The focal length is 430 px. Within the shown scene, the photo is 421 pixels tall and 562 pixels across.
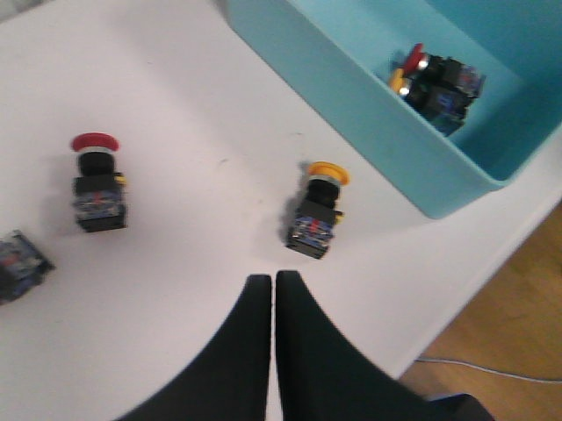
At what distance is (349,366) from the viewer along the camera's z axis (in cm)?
7.2

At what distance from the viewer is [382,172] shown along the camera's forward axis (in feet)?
1.344

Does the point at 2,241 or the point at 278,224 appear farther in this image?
the point at 278,224

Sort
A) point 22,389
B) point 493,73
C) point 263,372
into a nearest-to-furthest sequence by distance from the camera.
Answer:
point 263,372 < point 22,389 < point 493,73

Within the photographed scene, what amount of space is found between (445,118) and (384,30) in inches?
5.53

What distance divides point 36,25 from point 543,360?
4.544 feet

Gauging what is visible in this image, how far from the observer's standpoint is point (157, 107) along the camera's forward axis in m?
0.415

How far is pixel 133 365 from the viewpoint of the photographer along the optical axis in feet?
1.054

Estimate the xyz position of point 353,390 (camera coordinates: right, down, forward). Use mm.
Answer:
(11, 30, 65)

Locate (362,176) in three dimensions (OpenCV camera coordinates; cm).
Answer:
(7.7, -1.4, 41.2)

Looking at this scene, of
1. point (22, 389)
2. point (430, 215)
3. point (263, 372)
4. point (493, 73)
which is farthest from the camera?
point (493, 73)

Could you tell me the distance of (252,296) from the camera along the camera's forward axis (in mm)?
102

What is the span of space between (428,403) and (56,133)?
404 millimetres

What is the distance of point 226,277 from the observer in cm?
35.6

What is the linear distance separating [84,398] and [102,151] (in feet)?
0.612

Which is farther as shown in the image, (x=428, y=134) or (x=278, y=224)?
(x=278, y=224)

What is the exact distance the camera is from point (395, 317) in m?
0.361

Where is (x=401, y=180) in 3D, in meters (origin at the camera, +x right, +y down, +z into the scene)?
(0.110, -0.010, 0.393)

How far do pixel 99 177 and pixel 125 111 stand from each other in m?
0.090

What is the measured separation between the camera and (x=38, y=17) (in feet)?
1.430

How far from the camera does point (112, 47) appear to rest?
43.6 cm

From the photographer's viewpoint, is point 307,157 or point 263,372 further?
point 307,157
